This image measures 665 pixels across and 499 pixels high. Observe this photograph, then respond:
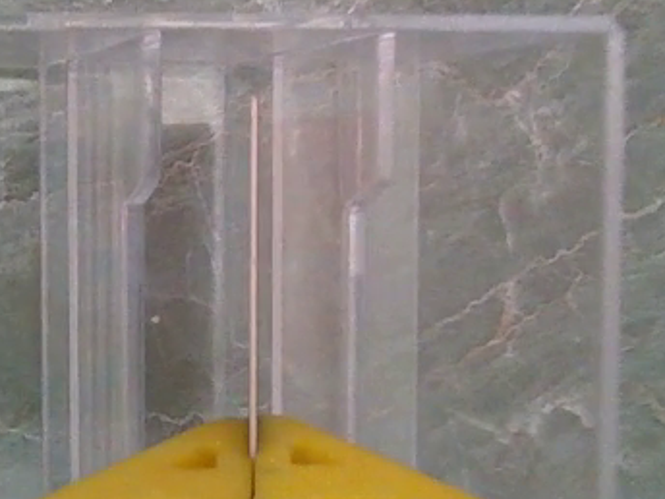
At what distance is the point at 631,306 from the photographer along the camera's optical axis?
7.63 inches

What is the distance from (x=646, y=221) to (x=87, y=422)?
13.9cm

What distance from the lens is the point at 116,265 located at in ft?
0.507

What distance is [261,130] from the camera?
0.159 m

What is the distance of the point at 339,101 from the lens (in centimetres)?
16.4

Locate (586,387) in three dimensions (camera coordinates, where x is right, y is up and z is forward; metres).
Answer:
(0.060, -0.033, 0.192)

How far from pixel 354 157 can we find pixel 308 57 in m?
0.024

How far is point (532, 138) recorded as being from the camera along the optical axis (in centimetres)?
18.0

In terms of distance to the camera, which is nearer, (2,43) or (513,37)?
(2,43)

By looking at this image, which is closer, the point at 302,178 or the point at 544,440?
the point at 302,178

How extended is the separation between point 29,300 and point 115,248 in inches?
0.79

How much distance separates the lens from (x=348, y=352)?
0.567ft

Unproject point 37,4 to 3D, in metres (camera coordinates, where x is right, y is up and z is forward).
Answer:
(-0.060, 0.049, 0.143)

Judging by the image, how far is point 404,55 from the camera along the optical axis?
0.168 m

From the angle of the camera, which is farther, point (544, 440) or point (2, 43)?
point (544, 440)

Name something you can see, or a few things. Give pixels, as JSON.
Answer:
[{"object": "thin stiff credit card", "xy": [252, 273]}]

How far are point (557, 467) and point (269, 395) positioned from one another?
74 mm

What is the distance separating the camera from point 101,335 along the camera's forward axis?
155mm
